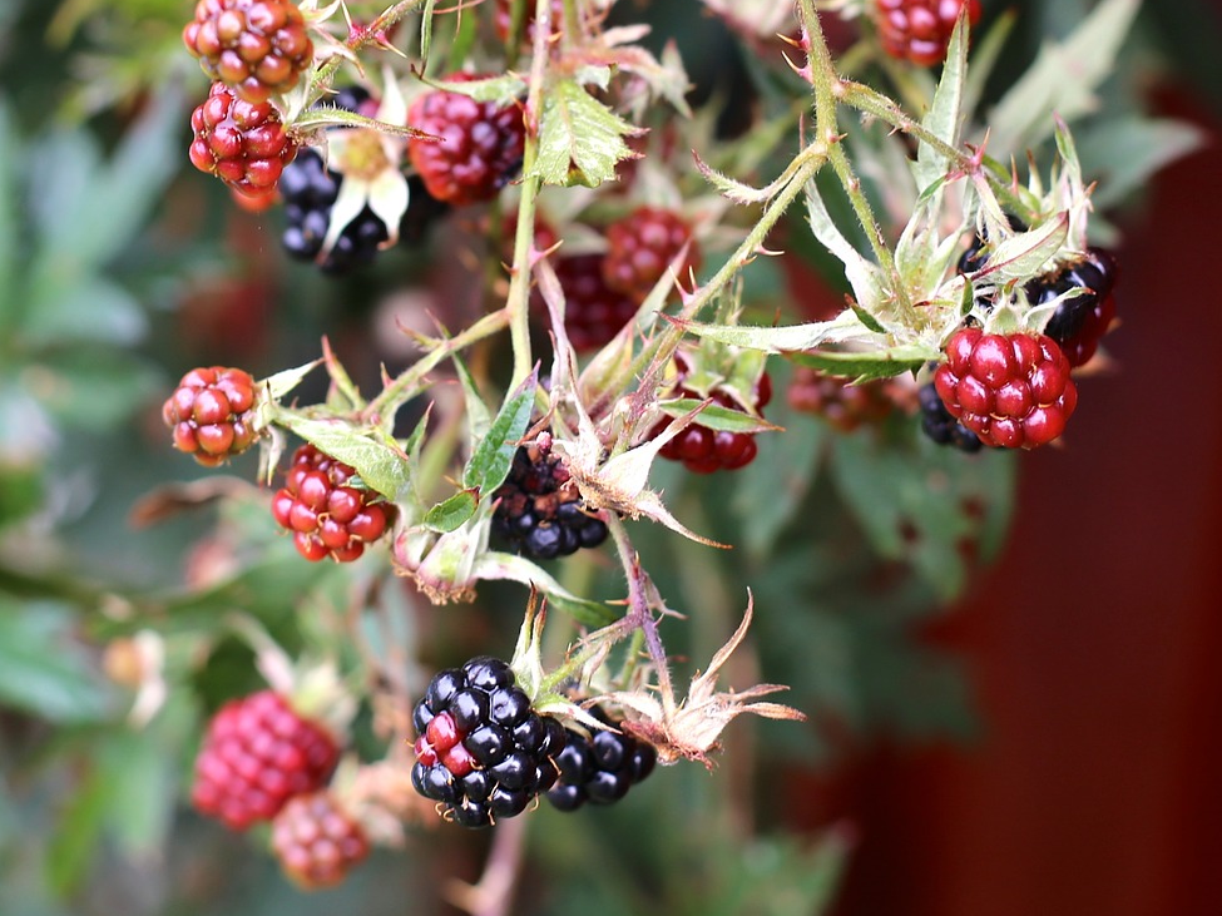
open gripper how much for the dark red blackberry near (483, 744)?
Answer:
1.9 centimetres.
